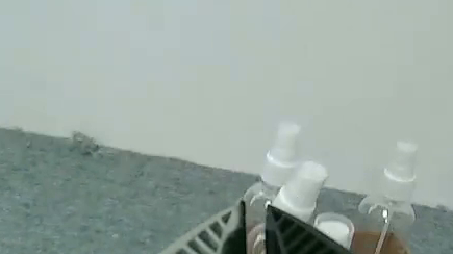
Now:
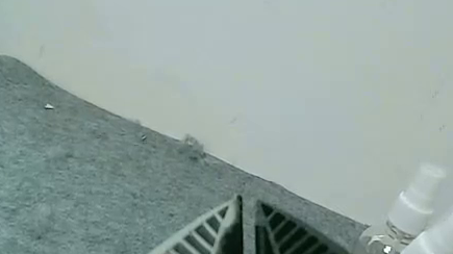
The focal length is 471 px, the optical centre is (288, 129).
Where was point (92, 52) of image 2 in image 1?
out of view
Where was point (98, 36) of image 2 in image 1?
out of view
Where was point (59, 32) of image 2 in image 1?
out of view
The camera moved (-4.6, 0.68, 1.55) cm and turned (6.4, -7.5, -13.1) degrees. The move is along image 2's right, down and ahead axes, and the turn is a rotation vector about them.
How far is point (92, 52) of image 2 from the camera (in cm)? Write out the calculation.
Same point in image 1: out of view, so can't triangulate
Depth by eye ≈ 49.8 cm
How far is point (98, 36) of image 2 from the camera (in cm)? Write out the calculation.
Same point in image 1: out of view, so can't triangulate
Depth by eye ≈ 49.2 cm
